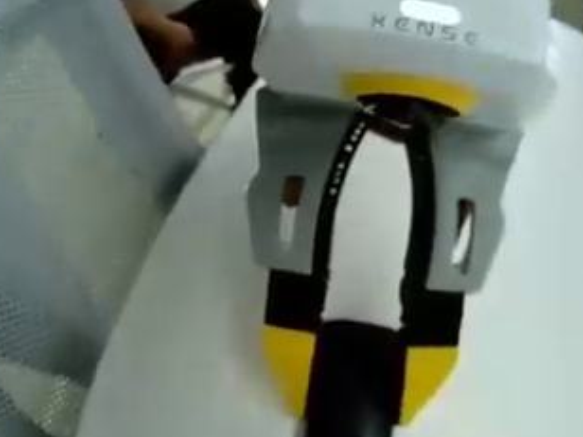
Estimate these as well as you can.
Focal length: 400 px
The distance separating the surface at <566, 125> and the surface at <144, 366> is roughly 0.382m.
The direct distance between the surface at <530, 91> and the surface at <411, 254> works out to 0.086m.
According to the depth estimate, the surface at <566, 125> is 0.301m from the camera.
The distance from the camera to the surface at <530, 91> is 0.064m.
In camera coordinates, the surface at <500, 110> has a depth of 0.076m.
